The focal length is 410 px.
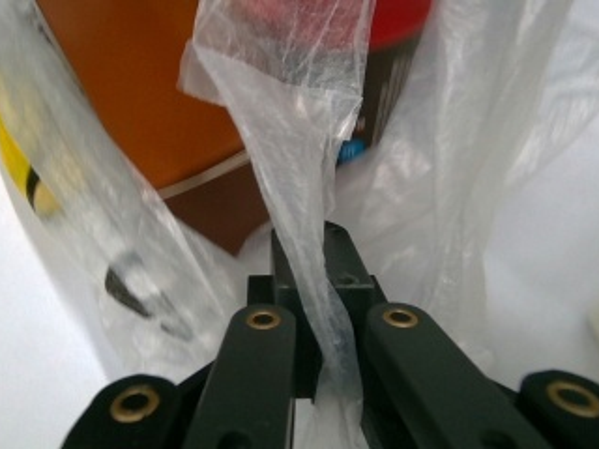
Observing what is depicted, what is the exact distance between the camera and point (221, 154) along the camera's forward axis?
9.1cm

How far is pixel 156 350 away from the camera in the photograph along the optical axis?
0.368ft

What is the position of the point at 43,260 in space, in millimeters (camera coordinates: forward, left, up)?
(146, 96, -14)

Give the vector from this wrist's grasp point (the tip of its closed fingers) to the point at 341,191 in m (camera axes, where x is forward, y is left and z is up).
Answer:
(0.035, -0.014, 0.018)

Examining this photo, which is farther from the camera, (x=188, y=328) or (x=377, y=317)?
(x=188, y=328)

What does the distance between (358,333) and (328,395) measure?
0.013 meters

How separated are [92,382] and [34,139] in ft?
0.255

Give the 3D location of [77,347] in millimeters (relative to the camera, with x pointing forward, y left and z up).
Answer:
(131, 74, -41)

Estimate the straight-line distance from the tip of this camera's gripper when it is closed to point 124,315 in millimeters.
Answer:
60

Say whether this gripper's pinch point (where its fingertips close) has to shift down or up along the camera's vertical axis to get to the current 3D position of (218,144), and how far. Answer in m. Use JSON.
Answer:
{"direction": "up", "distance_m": 0.024}

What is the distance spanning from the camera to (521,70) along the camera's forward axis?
175 millimetres

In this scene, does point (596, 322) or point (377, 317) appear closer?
point (377, 317)

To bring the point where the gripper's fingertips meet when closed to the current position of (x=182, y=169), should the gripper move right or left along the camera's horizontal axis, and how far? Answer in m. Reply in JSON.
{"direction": "left", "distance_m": 0.029}

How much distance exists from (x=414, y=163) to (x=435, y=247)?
0.035 m

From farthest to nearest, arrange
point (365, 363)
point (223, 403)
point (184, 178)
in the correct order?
point (184, 178) → point (365, 363) → point (223, 403)

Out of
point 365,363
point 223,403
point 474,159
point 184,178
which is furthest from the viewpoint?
point 474,159

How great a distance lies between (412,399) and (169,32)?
10.5 centimetres

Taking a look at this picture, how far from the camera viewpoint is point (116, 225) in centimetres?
10.5

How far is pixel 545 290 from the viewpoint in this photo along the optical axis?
14.0 centimetres

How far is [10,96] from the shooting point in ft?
0.411

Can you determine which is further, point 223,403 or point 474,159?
point 474,159

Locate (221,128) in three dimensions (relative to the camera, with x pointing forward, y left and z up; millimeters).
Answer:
(87, 17, 21)

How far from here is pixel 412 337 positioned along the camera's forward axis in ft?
0.211

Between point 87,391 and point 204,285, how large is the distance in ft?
0.204

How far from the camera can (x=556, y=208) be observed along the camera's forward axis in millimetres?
156

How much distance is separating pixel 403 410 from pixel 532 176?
0.134m

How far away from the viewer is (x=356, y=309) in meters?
0.076
